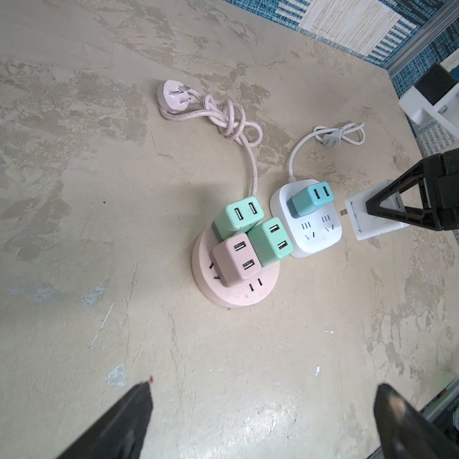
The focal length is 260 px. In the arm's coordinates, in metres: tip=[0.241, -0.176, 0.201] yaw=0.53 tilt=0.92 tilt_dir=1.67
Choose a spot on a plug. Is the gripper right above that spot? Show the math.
Plug: at (358, 222)
Spot straight below the gripper: (166, 339)
Gap right in the picture ≈ 0.198 m
Gap up in the picture ≈ 0.120 m
Picture right, in the arm's axes = (cos(yaw), sin(yaw)) = (cos(0.53), sin(0.53)) = (0.863, 0.506)
Picture up, in the arm's axes = (-sin(yaw), cos(yaw)) = (-0.506, 0.863)
Move = gap right × picture right + gap up × picture up = 0.198 × (0.863, 0.506) + 0.120 × (-0.506, 0.863) = (0.110, 0.204) m
New position = tip + move = (0.241, -0.176) + (0.110, 0.204) = (0.351, 0.028) m
Distance to move = √(0.110² + 0.204²) = 0.232 m
Lined up (within 0.02 m)? 0.232 ≥ 0.02, so no
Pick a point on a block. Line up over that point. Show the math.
Block: at (312, 234)
Spot straight below the gripper: (166, 339)
Gap right in the picture ≈ 0.174 m
Gap up in the picture ≈ 0.119 m
Picture right, in the arm's axes = (cos(yaw), sin(yaw)) = (cos(0.53), sin(0.53)) = (0.863, 0.506)
Picture up, in the arm's axes = (-sin(yaw), cos(yaw)) = (-0.506, 0.863)
Move = gap right × picture right + gap up × picture up = 0.174 × (0.863, 0.506) + 0.119 × (-0.506, 0.863) = (0.090, 0.191) m
New position = tip + move = (0.241, -0.176) + (0.090, 0.191) = (0.331, 0.015) m
Distance to move = √(0.090² + 0.191²) = 0.211 m
Lined up before the move (within 0.02 m)? 0.211 ≥ 0.02, so no
